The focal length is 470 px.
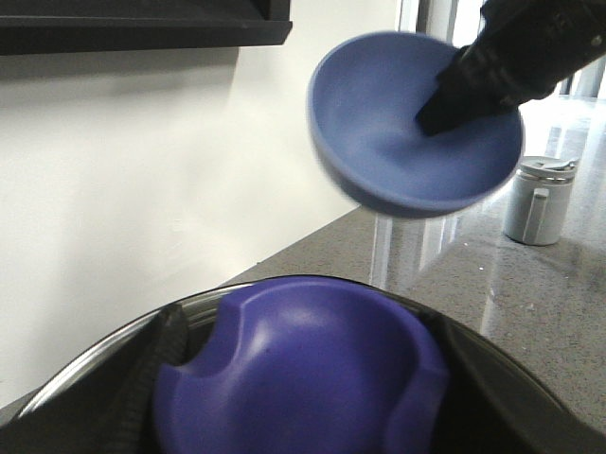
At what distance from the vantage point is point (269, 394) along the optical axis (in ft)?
0.288

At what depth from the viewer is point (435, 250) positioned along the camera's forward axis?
70.5 cm

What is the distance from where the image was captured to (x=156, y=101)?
0.451m

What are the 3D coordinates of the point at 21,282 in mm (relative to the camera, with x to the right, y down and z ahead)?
(-235, 62, 393)

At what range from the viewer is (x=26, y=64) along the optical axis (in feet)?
1.157

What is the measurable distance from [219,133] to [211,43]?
132mm

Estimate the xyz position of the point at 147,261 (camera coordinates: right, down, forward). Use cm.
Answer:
(-16.5, 5.7, 49.3)

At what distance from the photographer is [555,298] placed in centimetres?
59.7

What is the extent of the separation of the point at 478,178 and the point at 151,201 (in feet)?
1.033

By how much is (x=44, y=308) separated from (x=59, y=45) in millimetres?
232

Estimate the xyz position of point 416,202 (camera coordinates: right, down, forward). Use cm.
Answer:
(7.1, -0.3, 29.5)

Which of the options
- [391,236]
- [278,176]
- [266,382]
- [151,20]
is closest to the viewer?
[266,382]

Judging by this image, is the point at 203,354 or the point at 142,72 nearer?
the point at 203,354

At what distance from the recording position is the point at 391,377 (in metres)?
0.090

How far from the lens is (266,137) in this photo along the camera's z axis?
1.948ft

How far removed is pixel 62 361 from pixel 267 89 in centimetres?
36.6

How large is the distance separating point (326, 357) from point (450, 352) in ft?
0.080

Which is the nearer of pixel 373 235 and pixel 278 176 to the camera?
pixel 278 176

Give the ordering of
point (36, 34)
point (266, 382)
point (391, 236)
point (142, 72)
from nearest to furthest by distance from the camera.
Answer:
1. point (266, 382)
2. point (36, 34)
3. point (142, 72)
4. point (391, 236)

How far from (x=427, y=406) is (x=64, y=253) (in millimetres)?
408

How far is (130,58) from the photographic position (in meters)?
0.418

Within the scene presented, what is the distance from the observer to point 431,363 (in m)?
0.086
